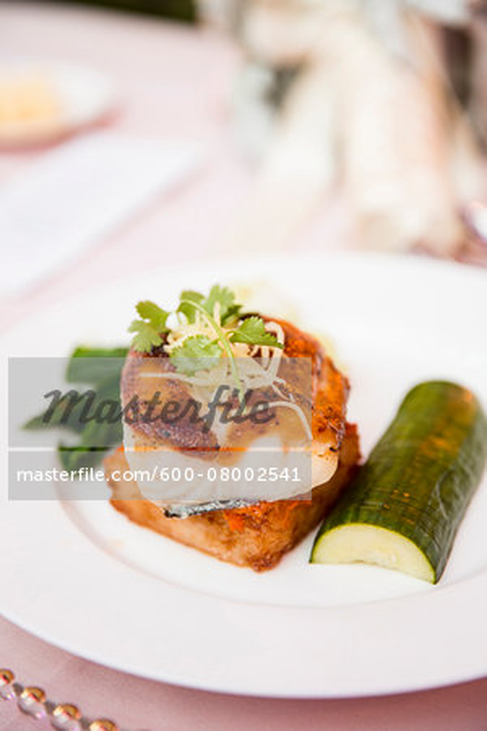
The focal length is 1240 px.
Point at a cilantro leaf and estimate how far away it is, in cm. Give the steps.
Pixel: (210, 302)
Endpoints: (181, 302), (241, 306)
Size in the image = sqrt((241 - 181)^2 + (306 - 302)^2) = 60 px
Actual size ≈ 2.3 cm
Distance = focal length * actual size / size in the image = 1240 * 2.3 / 60 = 47.5 cm
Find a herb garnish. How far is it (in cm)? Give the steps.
Pixel: (202, 341)
Endpoints: (129, 328), (275, 337)
Size in the image = sqrt((275 - 129)^2 + (337 - 328)^2) = 146 px
Actual size ≈ 5.5 cm
Distance = focal length * actual size / size in the image = 1240 * 5.5 / 146 = 46.7 cm
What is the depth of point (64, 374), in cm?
53.4
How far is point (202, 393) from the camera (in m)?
0.45
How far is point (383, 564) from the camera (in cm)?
43.3
